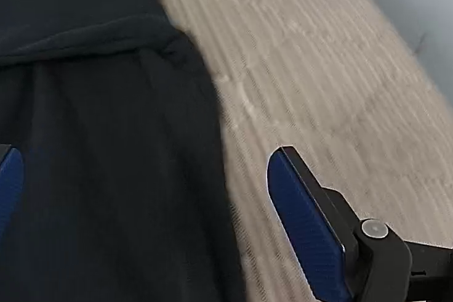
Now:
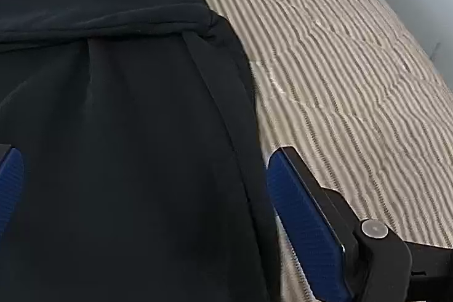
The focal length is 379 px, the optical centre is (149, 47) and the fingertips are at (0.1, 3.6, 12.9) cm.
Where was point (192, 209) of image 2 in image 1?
[150, 256]
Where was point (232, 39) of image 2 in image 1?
[193, 55]
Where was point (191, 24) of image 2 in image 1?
[147, 40]
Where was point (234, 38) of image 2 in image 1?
[196, 53]
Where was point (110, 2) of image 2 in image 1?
[58, 18]
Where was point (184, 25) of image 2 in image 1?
[140, 42]
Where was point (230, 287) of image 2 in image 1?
out of view
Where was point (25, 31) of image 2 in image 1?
out of view
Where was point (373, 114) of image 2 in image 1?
[356, 127]
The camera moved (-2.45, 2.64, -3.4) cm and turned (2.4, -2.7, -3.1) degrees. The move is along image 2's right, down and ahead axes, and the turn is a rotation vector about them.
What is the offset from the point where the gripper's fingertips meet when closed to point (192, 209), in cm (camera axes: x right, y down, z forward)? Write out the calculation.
Same point in image 1: (150, 256)
Lens distortion: too large to triangulate
Estimated depth ~ 22.4 cm
Right of the camera ~ 2.7 cm
Down from the camera ~ 10.3 cm
Offset = (right, down, depth) - fingertips = (2.7, 10.3, 22.4) - (0.1, 3.6, 12.9) = (2.6, 6.7, 9.5) cm
Would closing now pinch that exact spot? no
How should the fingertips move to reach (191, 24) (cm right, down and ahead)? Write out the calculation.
Same point in image 1: (147, 40)
Lens distortion: small
Without the rotation = (147, 40) rotated by (-2.4, 2.7, 3.1) degrees = (165, 56)
Parallax in y = 56 - 24 = 32 px
Pixels from centre = 56 - 47 = 9 px
Depth = (focal length * move down - pixels from centre * move ahead) / parallax = (379 * 2.64 - 9 * (-3.4)) / 32 = (1000.56 - (-30.6)) / 32 = 1031.16 / 32 = 32.2 cm
Right of the camera = (x - centre x) * depth / focal length = (191 - 149) * 32.2 / 379 = 3.6 cm
Down from the camera = (y - centre y) * depth / focal length = (24 - 47) * 32.2 / 379 = -2.0 cm
Offset = (right, down, depth) - fingertips = (3.6, -2.0, 32.2) - (0.1, 3.6, 12.9) = (3.5, -5.6, 19.3) cm
Would closing now pinch that exact spot? no
